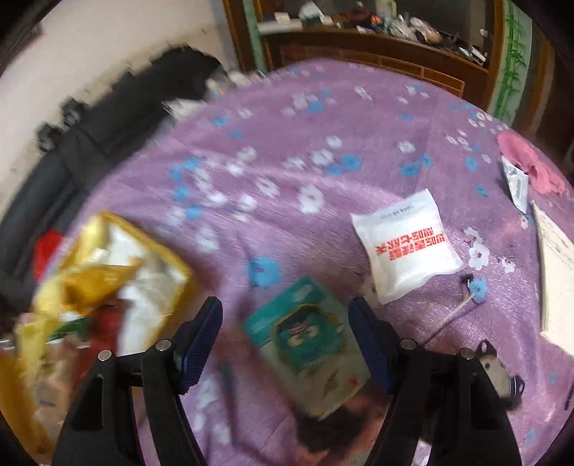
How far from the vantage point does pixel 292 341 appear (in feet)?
0.403

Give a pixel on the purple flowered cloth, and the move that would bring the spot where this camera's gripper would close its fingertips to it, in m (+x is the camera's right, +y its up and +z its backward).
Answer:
(323,118), offset (0.052, 0.212, -0.149)

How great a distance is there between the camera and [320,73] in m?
0.397

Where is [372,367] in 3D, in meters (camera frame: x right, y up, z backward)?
(0.036, -0.052, -0.075)

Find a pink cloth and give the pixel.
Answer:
[530,165]

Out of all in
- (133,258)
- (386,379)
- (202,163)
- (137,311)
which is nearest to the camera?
(386,379)

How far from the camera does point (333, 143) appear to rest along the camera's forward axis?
243 mm

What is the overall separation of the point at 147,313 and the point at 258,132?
25.5cm

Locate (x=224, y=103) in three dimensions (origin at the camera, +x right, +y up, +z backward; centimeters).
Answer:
(-11.4, 25.6, -34.0)

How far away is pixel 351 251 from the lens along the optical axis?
16.5 centimetres

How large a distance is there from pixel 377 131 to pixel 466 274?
0.212 m

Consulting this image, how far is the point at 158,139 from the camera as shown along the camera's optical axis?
29.8 centimetres

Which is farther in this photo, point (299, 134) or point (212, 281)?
point (299, 134)

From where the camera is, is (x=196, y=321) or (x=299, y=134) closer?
(x=196, y=321)

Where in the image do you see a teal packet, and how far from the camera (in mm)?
(308,333), 124 mm

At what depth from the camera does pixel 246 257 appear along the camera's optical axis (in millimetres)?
169

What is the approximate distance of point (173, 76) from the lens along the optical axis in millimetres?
833

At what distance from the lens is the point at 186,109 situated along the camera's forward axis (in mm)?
802

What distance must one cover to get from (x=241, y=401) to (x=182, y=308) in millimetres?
74

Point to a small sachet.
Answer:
[517,186]

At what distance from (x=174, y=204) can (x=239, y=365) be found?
0.171 m

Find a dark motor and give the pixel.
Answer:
[498, 373]
